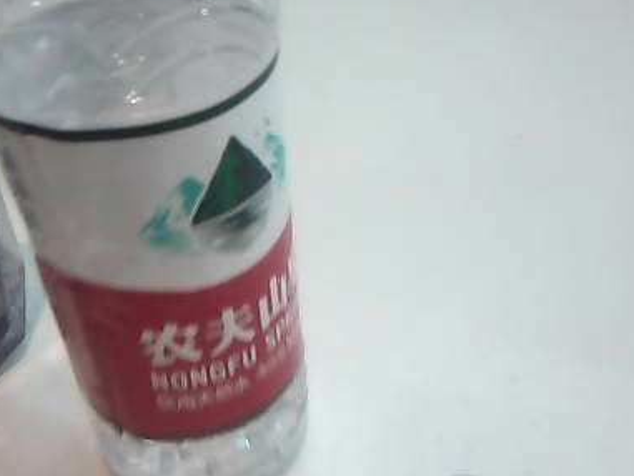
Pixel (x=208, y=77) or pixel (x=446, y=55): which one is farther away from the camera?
pixel (x=446, y=55)
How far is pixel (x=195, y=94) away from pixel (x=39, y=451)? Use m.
0.150 m
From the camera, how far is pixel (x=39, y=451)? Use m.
0.230 m
